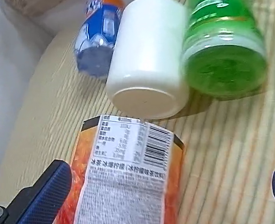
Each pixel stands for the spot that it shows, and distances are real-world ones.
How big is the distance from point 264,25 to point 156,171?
16.8 centimetres

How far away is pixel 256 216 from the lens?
0.462ft

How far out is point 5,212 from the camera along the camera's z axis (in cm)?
7.3

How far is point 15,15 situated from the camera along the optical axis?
534 millimetres

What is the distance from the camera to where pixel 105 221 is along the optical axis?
130 mm

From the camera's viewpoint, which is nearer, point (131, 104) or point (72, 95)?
point (131, 104)

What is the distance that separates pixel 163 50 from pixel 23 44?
51.1 cm

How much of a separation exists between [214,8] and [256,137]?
0.336ft

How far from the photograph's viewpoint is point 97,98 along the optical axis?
0.32 m

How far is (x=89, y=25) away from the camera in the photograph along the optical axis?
290mm

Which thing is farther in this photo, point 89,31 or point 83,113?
point 83,113

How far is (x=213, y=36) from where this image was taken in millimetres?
150

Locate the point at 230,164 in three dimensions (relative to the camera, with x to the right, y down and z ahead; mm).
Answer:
(69, 41, 170)

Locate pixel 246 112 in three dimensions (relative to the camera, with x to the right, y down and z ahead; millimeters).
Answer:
(86, 1, 179)

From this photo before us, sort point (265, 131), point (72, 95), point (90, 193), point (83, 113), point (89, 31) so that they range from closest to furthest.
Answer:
1. point (90, 193)
2. point (265, 131)
3. point (89, 31)
4. point (83, 113)
5. point (72, 95)

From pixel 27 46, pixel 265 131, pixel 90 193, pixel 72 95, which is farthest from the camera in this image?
pixel 27 46

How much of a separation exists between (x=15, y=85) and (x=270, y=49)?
1.867 ft

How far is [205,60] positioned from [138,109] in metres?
0.08

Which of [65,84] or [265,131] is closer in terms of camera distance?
[265,131]

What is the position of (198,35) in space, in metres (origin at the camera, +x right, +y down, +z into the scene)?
(0.042, -0.053, 0.158)

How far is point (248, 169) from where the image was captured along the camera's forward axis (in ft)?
0.52

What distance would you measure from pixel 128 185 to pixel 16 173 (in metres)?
0.34

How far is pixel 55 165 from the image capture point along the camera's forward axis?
109 millimetres
